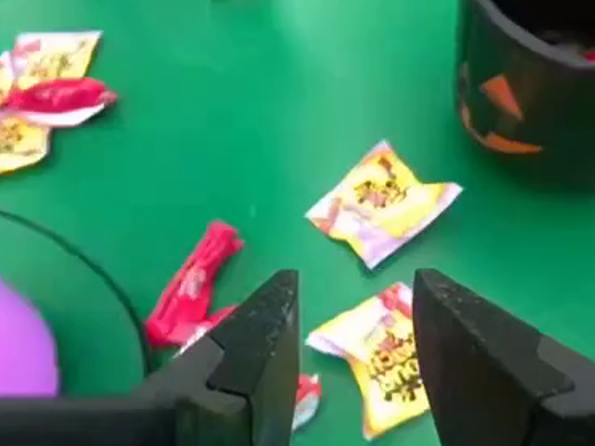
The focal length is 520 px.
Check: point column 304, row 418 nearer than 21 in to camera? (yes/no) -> yes
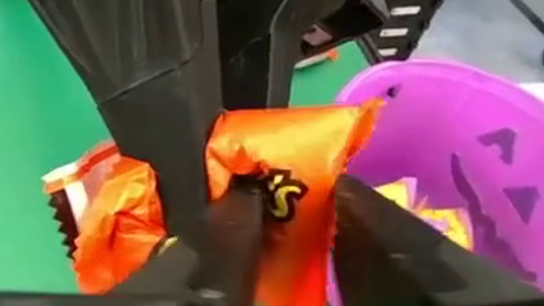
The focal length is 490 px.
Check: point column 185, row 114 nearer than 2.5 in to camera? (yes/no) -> no
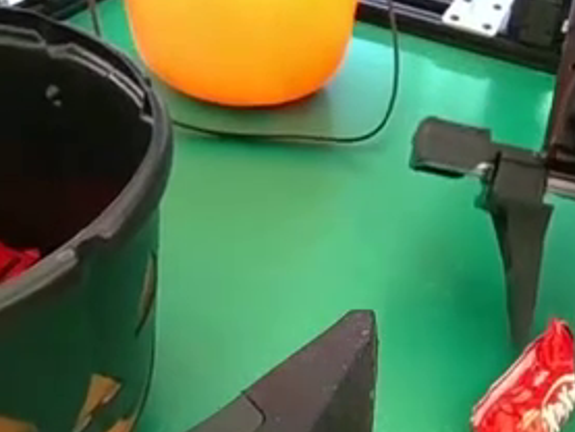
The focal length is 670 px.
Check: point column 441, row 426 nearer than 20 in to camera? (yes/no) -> yes
